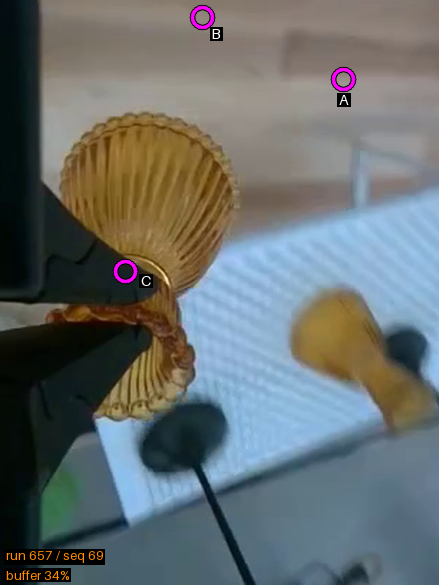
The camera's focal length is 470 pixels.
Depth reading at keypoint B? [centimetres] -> 34.5 centimetres
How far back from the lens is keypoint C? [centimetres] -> 8.4 centimetres
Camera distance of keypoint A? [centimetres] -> 41.7 centimetres
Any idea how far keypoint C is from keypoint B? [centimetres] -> 33.3 centimetres
